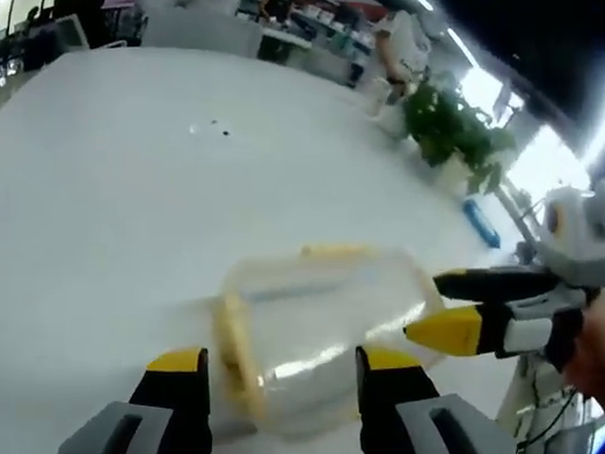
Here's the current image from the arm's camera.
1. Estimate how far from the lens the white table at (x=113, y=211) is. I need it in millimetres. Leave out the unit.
180
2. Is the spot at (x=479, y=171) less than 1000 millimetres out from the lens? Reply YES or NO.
YES.
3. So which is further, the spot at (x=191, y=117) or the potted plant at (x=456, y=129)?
potted plant at (x=456, y=129)
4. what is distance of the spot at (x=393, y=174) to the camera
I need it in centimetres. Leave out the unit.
51
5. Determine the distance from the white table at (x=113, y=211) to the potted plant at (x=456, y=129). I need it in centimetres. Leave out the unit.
68
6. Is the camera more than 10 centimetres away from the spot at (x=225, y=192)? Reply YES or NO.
YES.
